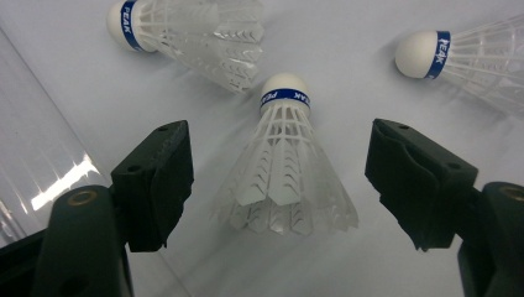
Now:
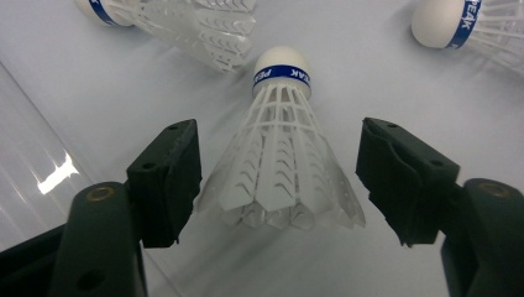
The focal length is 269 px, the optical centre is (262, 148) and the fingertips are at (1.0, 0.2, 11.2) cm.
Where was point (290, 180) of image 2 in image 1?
[296, 181]
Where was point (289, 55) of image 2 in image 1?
[292, 80]
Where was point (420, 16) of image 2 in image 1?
[402, 52]
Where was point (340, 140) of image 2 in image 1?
[336, 154]
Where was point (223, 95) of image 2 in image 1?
[233, 113]
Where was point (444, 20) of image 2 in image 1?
[421, 55]
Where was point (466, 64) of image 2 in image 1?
[442, 93]
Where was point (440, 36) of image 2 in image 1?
[419, 68]
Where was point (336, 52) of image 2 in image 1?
[332, 79]
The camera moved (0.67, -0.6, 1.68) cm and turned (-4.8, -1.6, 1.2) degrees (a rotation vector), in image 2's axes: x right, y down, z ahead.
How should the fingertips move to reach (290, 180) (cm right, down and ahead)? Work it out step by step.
Same point in image 1: (296, 181)
Lens distortion: small
Corrected for the turn = (296, 181) rotated by (4.8, 1.6, -1.2) degrees = (304, 158)
Parallax in y = 158 - 180 = -22 px
Pixels from centre = 158 - 148 = 10 px
Depth = (focal length * move down - pixels from centre * move ahead) / parallax = (269 * (-0.6) - 10 * 1.68) / (-22) = (-161.4 - 16.8) / (-22) = -178.2 / (-22) = 8.1 cm
Right of the camera = (x - centre x) * depth / focal length = (290 - 262) * 8.1 / 269 = 0.8 cm
Down from the camera = (y - centre y) * depth / focal length = (180 - 148) * 8.1 / 269 = 1.0 cm
Offset = (right, down, depth) - fingertips = (0.8, 1.0, 8.1) - (1.0, 0.2, 11.2) = (-0.2, 0.8, -3.1) cm
If I closed now, would that point be between the fingertips? maybe
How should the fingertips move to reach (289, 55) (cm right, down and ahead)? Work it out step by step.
Same point in image 1: (292, 80)
Lens distortion: small, but there's too little parallax to triangulate reliably
Depth: about 11.7 cm
Right of the camera = (x - centre x) * depth / focal length = (289 - 262) * 11.7 / 269 = 1.2 cm
Down from the camera = (y - centre y) * depth / focal length = (55 - 148) * 11.7 / 269 = -4.0 cm
Offset = (right, down, depth) - fingertips = (1.2, -4.0, 11.7) - (1.0, 0.2, 11.2) = (0.2, -4.2, 0.5) cm
If I closed now, would that point be between the fingertips? no
